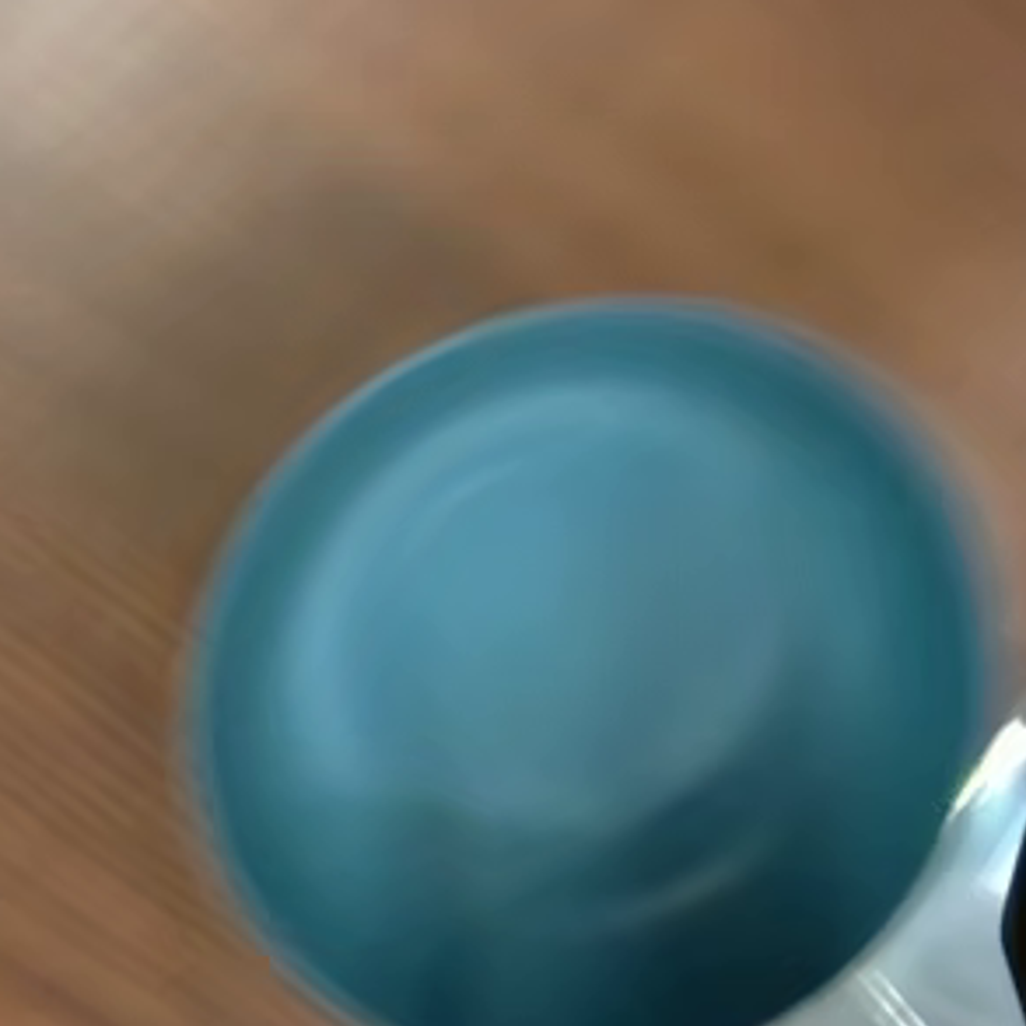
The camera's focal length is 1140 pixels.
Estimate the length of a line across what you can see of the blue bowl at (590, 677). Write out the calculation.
Physical size ≈ 19.9 cm
Edges: (194, 686), (985, 686)
Size in pixels = 985 - 194 = 791 px
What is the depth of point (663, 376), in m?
0.293
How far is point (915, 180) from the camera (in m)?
0.314
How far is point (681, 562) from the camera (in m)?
0.322
